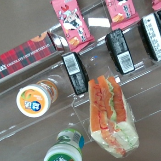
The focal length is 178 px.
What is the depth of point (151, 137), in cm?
48.1
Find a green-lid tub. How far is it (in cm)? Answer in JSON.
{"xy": [63, 160], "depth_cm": 25.1}
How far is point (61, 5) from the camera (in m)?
0.35
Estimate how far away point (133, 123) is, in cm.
24.3
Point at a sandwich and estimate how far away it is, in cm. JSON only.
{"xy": [111, 116], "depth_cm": 21.6}
